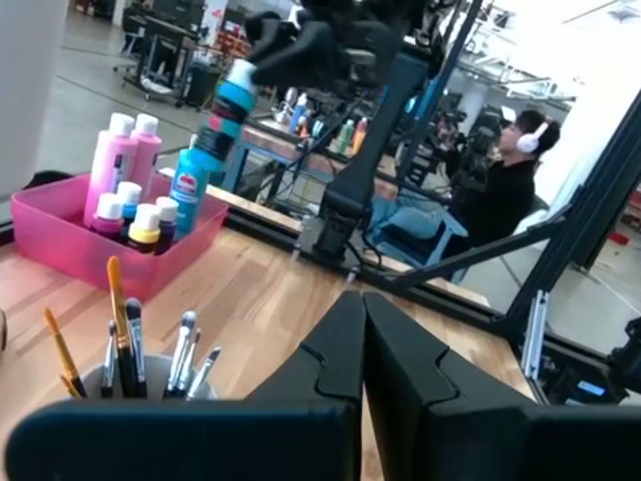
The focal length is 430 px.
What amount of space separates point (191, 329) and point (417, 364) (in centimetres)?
24.2

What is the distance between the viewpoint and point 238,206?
35.18 inches

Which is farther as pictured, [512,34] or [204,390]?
[512,34]

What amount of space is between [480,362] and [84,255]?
0.58 m

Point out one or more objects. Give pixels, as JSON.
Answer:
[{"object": "person", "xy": [509, 166]}]

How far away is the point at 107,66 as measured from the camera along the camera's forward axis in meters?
5.11

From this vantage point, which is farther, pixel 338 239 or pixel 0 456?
pixel 338 239

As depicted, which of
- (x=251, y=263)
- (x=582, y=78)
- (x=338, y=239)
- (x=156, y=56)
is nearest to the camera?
(x=251, y=263)

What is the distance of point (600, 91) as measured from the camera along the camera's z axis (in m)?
4.31

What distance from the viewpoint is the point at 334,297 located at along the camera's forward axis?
699 mm

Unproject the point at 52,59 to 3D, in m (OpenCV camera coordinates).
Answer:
(-0.173, -0.117, 0.278)

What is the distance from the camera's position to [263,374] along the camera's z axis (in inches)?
18.52

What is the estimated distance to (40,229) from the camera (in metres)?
0.48

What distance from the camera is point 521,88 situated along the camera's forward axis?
14.957 feet

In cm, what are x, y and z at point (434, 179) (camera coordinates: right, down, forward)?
(62.4, -33.1, 236.6)

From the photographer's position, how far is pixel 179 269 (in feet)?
1.92

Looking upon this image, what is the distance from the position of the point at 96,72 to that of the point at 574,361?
215.81 inches

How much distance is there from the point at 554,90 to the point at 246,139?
4009mm
